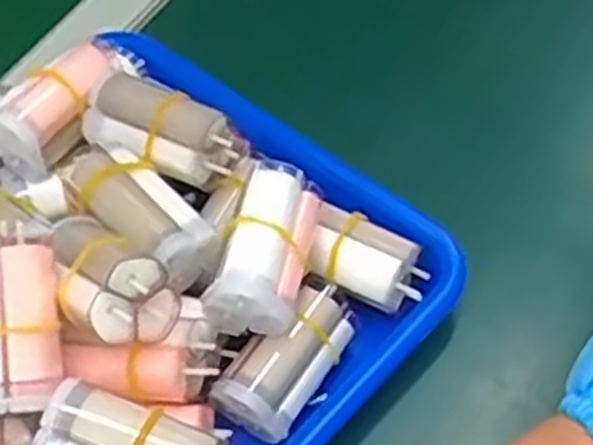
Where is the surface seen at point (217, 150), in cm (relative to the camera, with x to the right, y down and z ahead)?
(-3.5, -3.2, 41.4)

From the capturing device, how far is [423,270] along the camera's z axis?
406 mm

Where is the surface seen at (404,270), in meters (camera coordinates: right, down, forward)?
(0.048, 0.021, 0.401)

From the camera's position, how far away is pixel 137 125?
0.421m

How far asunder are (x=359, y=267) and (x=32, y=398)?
5.74 inches

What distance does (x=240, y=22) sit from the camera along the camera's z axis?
2.354ft

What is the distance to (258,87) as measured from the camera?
2.479 feet

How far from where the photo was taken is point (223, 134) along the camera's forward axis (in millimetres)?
417

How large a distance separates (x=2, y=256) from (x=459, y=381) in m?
0.204

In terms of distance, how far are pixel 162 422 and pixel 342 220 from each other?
130 mm

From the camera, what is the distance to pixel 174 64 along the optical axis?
1.624 feet

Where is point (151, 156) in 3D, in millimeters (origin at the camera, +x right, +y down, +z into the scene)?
(-64, -29, 414)

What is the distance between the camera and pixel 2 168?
0.437m

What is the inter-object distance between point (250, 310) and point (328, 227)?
0.220ft

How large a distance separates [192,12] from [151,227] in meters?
0.388

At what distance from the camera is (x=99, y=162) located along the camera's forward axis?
396 mm

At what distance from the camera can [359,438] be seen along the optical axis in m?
0.404

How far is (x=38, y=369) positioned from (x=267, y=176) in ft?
0.394
